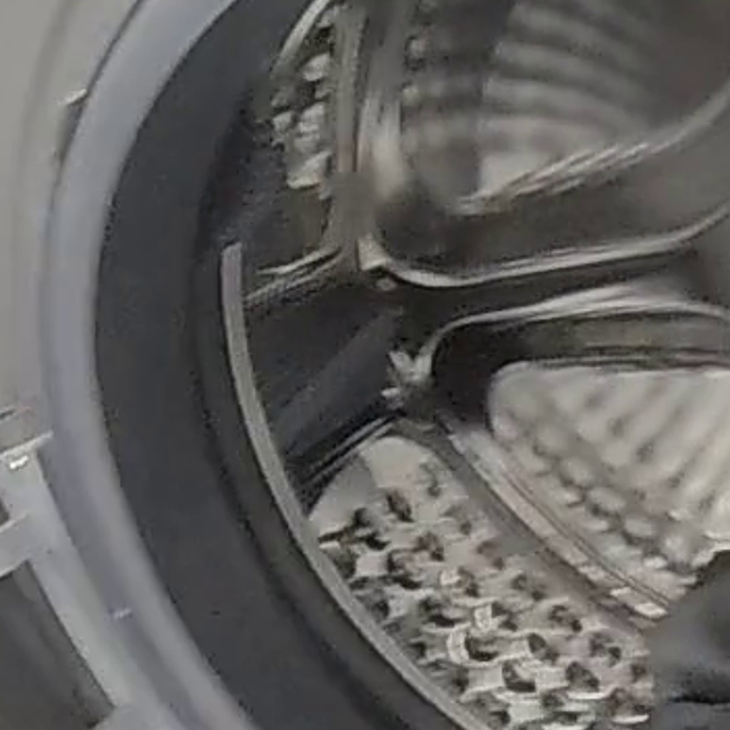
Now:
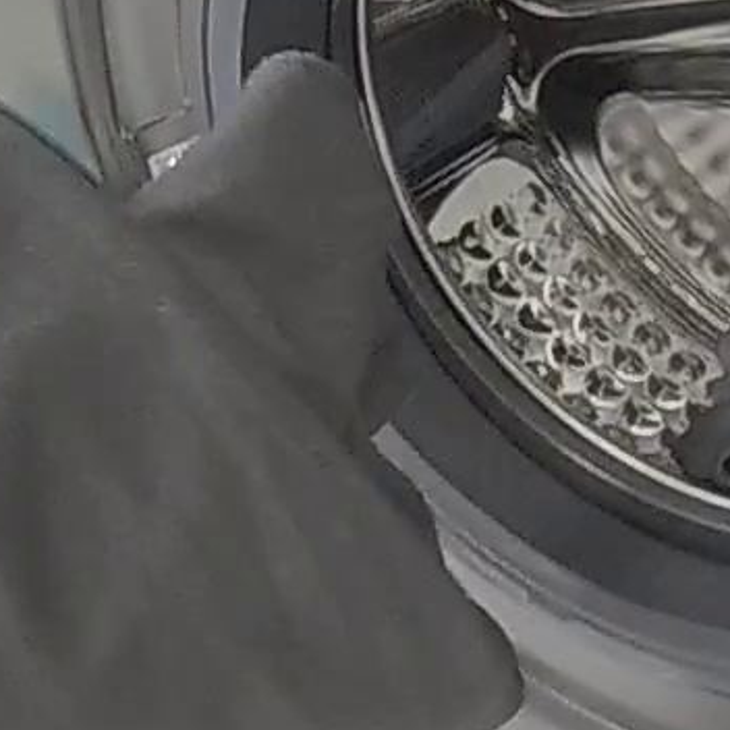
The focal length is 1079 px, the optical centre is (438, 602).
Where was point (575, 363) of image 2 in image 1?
[484, 659]
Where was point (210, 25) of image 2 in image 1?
[53, 303]
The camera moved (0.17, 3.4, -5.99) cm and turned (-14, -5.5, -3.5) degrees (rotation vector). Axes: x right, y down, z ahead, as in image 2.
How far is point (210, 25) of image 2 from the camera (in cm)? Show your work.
Same point in image 1: (53, 303)
Lens distortion: too large to triangulate
Estimated depth: about 32.0 cm
